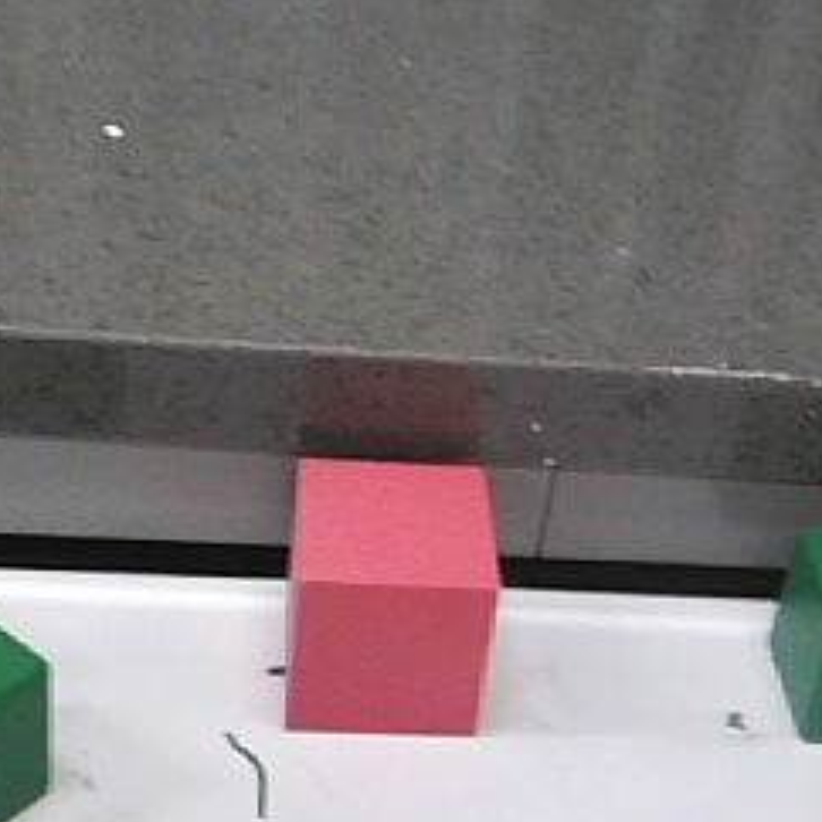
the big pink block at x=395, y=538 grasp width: 6.0 centimetres
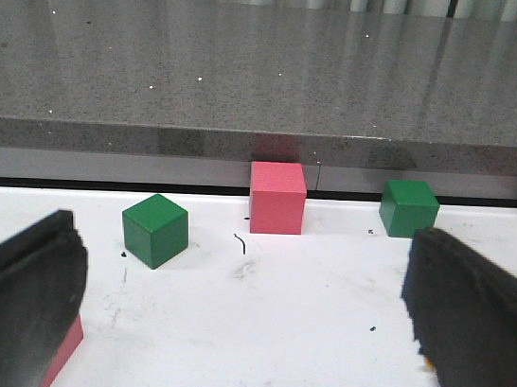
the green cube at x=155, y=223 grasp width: 7.2 centimetres
